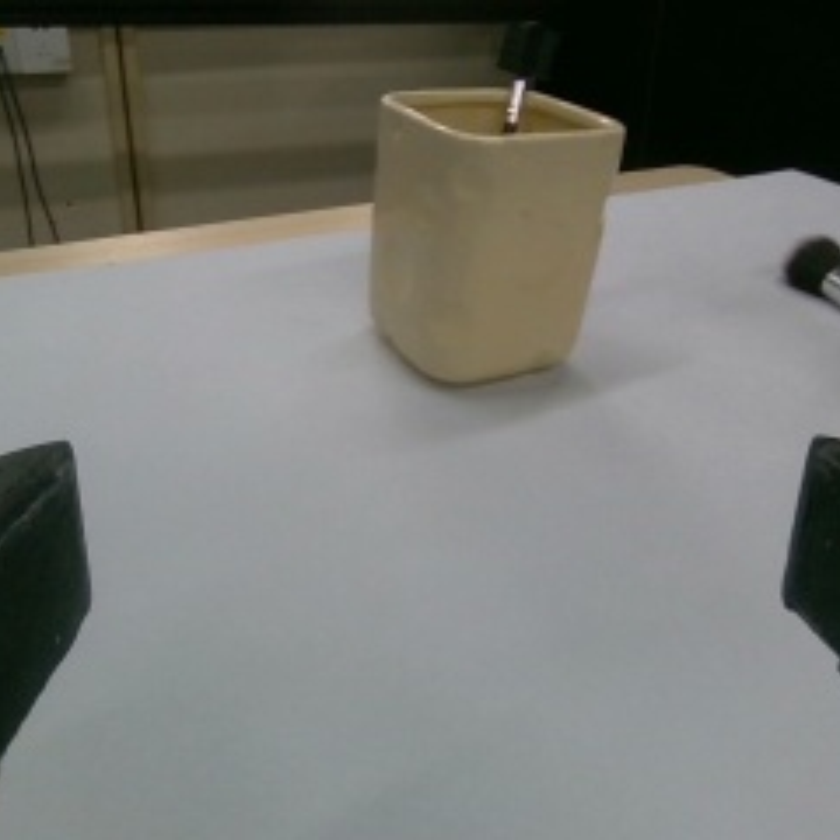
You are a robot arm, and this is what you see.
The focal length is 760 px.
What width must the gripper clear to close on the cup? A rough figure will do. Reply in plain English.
The cup has a width of 10 cm.

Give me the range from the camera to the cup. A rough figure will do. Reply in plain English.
The range from the camera to the cup is 28 cm.

